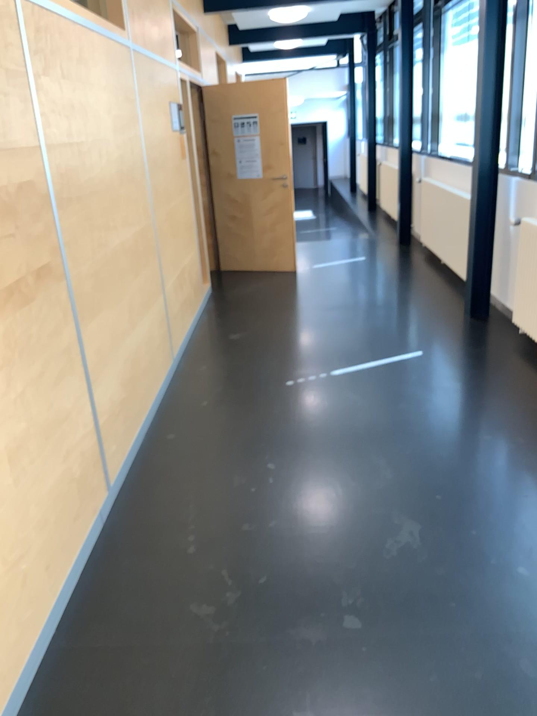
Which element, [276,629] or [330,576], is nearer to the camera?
[276,629]

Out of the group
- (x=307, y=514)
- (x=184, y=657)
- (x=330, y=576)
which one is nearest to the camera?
(x=184, y=657)

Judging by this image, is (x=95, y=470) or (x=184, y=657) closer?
(x=184, y=657)

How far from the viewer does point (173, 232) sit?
15.6 feet

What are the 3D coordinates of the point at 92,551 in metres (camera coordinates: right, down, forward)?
(-0.72, 0.82, 2.46)

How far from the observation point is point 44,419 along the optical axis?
6.87 feet

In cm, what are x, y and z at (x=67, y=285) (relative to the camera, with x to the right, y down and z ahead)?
(-78, -25, 234)

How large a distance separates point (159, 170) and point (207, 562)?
2.92 m

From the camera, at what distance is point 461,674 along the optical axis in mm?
1801

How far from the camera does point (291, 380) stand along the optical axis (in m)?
3.98

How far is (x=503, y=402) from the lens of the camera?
138 inches

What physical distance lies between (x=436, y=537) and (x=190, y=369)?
231 centimetres

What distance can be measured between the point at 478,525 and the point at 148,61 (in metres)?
3.50

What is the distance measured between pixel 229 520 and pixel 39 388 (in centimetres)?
101

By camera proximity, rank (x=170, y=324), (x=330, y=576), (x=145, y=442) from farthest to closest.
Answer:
(x=170, y=324)
(x=145, y=442)
(x=330, y=576)

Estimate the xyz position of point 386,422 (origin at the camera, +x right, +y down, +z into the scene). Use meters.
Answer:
(0.66, 0.40, 3.35)

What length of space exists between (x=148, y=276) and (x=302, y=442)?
1459 millimetres

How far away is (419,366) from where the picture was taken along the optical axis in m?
4.08

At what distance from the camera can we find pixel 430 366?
13.4 feet

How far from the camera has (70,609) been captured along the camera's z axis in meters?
2.17

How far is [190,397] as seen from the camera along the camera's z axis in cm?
383

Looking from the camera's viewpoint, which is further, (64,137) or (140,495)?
(140,495)

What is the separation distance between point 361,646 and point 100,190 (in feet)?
7.28
